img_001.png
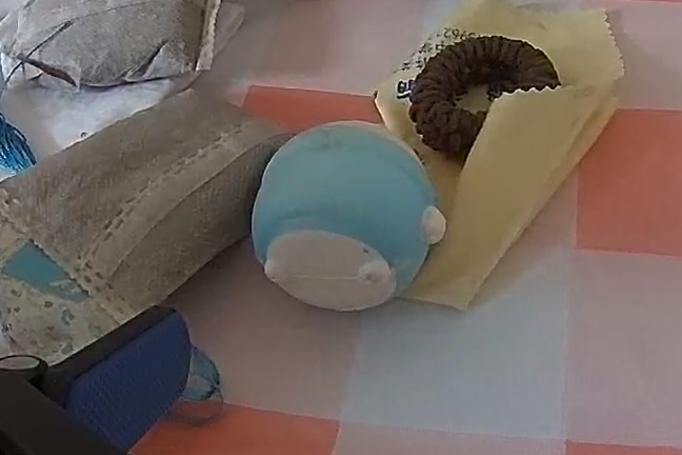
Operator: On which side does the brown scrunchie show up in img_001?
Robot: right
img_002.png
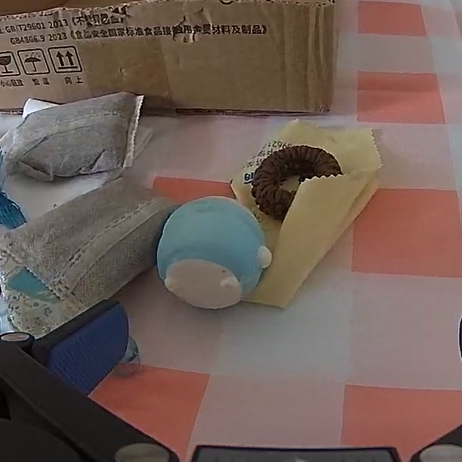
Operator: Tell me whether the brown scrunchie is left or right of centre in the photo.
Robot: right
